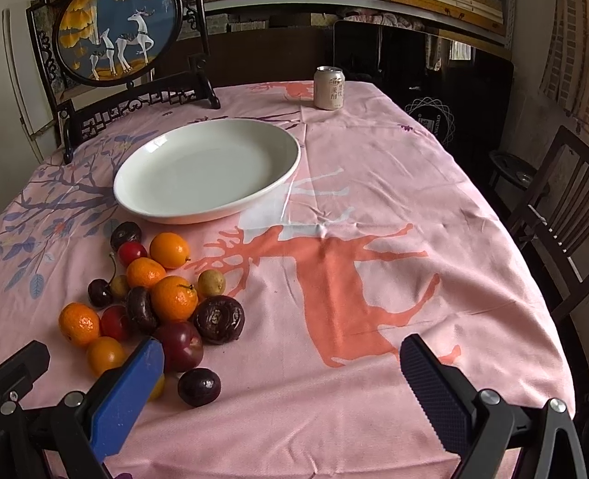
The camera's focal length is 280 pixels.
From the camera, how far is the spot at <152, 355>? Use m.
about 0.094 metres

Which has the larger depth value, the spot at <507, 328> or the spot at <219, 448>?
the spot at <507, 328>

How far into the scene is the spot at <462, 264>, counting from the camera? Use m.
about 0.254 metres

